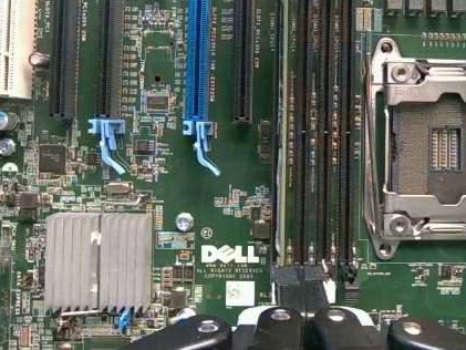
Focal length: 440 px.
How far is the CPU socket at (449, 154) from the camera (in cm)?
20.8
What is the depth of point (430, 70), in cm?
20.7
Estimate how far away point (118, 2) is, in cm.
20.3
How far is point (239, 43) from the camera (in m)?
0.200
